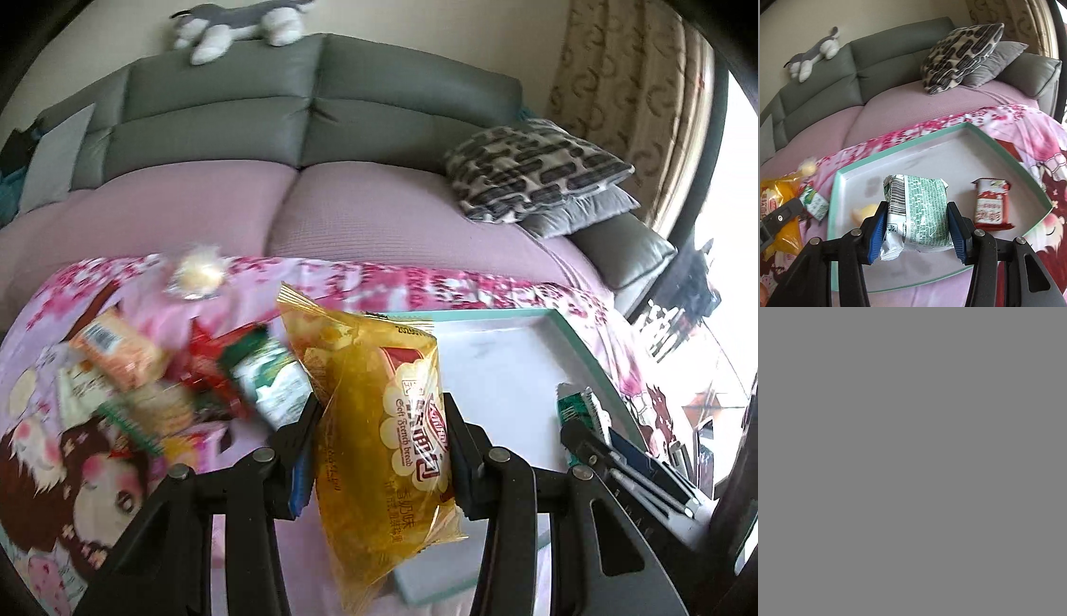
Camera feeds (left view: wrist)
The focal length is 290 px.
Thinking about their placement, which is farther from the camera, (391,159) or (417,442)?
(391,159)

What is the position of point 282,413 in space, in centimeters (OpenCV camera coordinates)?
(-6.6, 6.0, 18.7)

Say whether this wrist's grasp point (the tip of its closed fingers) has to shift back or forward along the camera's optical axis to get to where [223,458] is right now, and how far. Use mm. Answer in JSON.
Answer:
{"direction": "forward", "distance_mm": 42}

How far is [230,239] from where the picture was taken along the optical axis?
0.404 meters

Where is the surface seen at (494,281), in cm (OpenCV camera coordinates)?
(17.2, -6.7, 40.5)

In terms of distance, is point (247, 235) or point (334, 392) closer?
point (334, 392)

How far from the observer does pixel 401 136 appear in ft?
2.496

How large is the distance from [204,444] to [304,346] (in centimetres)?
13.1

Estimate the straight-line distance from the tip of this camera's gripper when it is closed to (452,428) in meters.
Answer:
0.050

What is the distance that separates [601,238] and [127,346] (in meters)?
0.906

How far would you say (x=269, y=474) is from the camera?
0.070m

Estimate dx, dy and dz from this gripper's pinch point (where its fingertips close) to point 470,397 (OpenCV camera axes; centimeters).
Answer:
(8.4, 3.0, 11.8)

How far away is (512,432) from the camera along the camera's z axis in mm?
228

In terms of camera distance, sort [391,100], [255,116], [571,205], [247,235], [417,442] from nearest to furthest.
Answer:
[417,442]
[247,235]
[571,205]
[255,116]
[391,100]

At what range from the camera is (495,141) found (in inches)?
21.41

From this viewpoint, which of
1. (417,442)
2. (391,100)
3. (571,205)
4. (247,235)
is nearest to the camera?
(417,442)

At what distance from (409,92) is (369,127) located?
0.214m

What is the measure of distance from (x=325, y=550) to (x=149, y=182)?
2.773 feet

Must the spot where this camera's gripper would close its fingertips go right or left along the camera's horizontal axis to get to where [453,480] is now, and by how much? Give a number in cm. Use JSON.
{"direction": "right", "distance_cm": 2.4}

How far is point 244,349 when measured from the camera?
179mm

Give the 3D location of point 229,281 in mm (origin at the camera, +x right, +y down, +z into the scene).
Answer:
(-167, -51, 298)

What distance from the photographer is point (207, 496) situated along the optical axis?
6.0cm

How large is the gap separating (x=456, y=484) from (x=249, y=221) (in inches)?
20.23

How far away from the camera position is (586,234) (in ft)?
1.942

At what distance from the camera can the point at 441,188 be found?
0.639 meters

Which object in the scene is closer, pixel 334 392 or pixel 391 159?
pixel 334 392

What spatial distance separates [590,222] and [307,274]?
0.687 m
